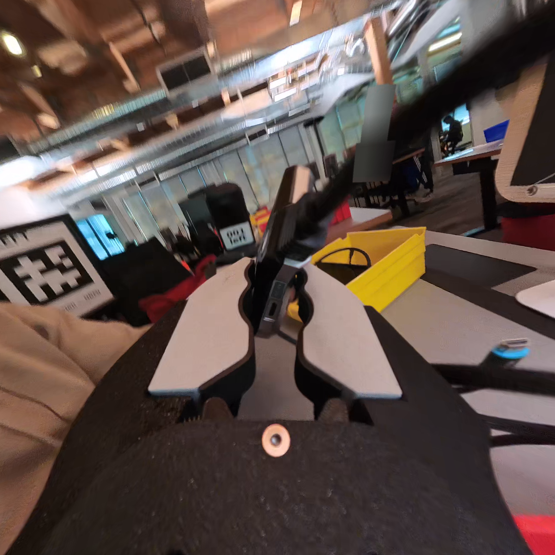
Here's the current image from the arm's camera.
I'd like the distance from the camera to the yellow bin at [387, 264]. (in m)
The depth is 0.426 meters.
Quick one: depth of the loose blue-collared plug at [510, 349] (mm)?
271 millimeters, roughly.
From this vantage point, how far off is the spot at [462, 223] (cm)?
244.6 centimeters from the camera.
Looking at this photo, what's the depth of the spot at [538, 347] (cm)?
I'd estimate 27.8 centimeters.
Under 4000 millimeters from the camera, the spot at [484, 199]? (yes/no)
Yes.
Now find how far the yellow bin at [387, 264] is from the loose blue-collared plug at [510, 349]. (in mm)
Close to 202 millimeters.
